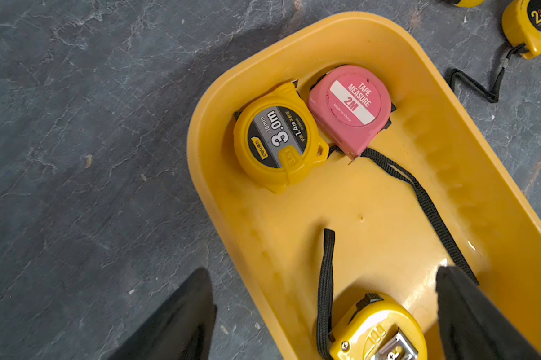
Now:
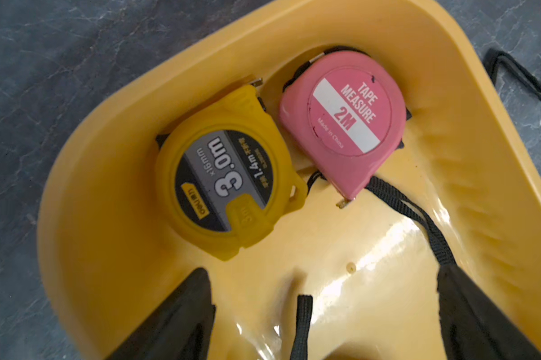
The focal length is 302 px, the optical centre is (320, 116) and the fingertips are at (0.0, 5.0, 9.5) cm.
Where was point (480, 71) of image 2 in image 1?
[435, 70]
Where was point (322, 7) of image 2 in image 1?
[332, 34]
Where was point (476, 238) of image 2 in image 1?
[451, 193]
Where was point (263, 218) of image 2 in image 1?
[301, 161]
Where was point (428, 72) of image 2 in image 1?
[402, 74]
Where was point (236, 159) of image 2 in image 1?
[284, 123]
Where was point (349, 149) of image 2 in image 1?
[355, 122]
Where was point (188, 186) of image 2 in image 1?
[255, 139]
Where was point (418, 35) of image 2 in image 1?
[392, 49]
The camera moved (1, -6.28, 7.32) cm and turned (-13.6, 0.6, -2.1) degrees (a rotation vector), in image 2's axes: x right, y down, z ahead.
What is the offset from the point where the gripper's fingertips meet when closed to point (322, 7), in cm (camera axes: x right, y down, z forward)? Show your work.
Match in image 1: (332, 34)
Lens distortion: small
Corrected for the turn = (332, 34) rotated by (13.6, -0.6, 2.1) degrees = (335, -49)
Disparity in y = -49 - 7 = -56 px
Pixels from centre = -49 - 116 = -165 px
Depth = (focal length * move down - pixels from centre * move ahead) / disparity = (302 * (-6.28) - (-165) * 7.32) / (-56) = (-1896.56 - (-1207.8)) / (-56) = -688.76 / (-56) = 12.3 cm
Right of the camera ≈ 0.1 cm
Down from the camera ≈ -4.2 cm
Offset = (right, down, depth) - fingertips = (0.1, -4.2, 12.3) - (0.0, 5.0, 9.5) = (0.1, -9.2, 2.8) cm
If I closed now, would that point be between the fingertips? no
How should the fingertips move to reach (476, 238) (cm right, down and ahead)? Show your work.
Match in image 1: (451, 193)
Lens distortion: small
Corrected for the turn = (451, 193) rotated by (13.6, -0.6, 2.1) degrees = (442, 124)
Disparity in y = 124 - 238 = -114 px
Pixels from centre = 124 - 116 = 8 px
Depth = (focal length * move down - pixels from centre * move ahead) / disparity = (302 * (-6.28) - 8 * 7.32) / (-114) = (-1896.56 - 58.56) / (-114) = -1955.12 / (-114) = 17.2 cm
Right of the camera ≈ 8.9 cm
Down from the camera ≈ 6.5 cm
Offset = (right, down, depth) - fingertips = (8.9, 6.5, 17.2) - (0.0, 5.0, 9.5) = (8.9, 1.5, 7.7) cm
If I closed now, would that point be between the fingertips? no
